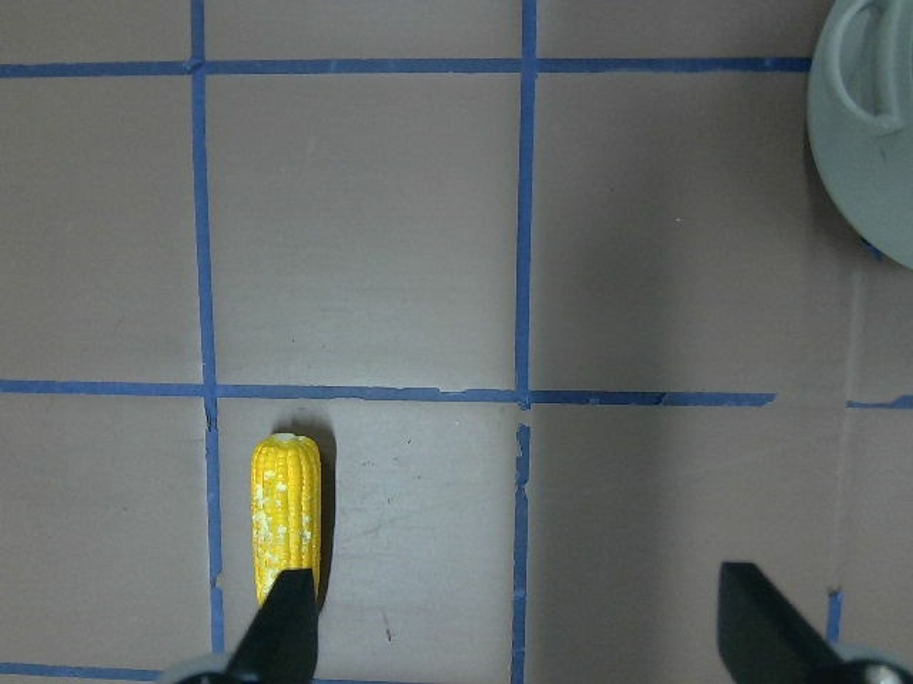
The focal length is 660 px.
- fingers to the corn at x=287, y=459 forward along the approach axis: 298 mm
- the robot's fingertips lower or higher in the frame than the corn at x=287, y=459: lower
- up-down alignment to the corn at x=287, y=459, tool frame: 57 mm down
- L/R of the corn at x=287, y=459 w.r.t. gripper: left
